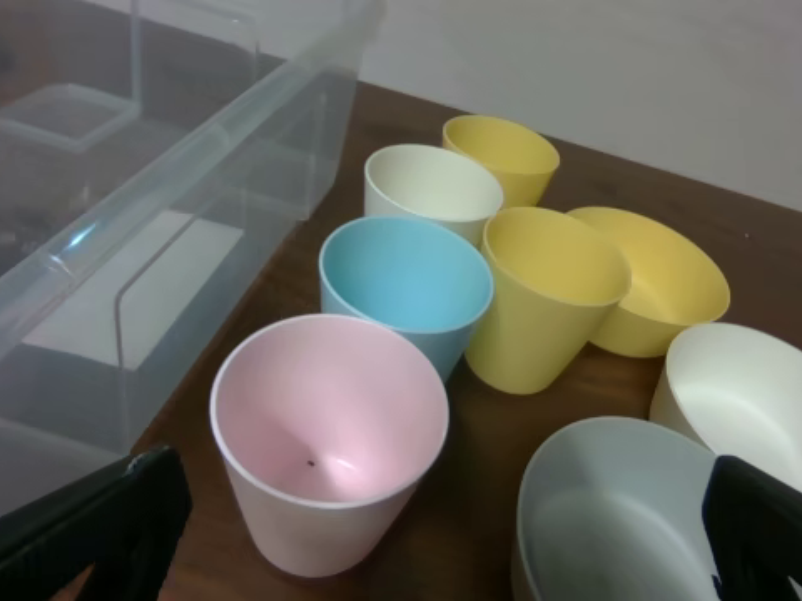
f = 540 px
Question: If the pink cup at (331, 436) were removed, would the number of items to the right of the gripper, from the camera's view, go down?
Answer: No

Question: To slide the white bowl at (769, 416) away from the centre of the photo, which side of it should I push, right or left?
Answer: Left

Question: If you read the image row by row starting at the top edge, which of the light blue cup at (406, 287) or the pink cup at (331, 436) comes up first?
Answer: The light blue cup

